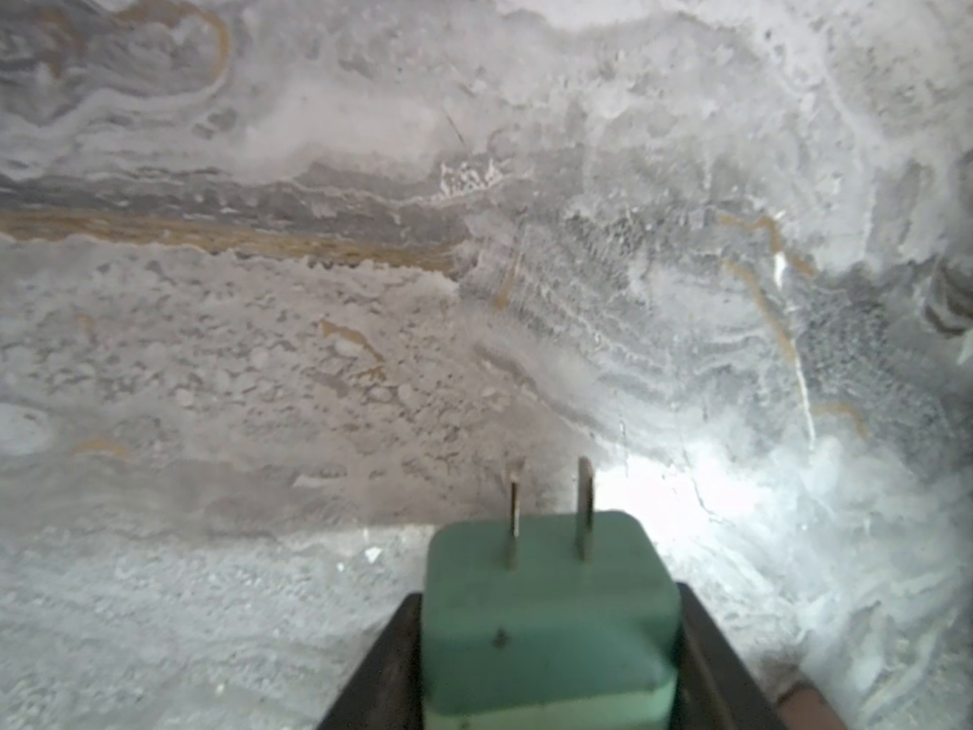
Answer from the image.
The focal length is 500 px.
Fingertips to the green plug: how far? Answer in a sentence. Right now, the green plug is 2.4 cm from the gripper tips.
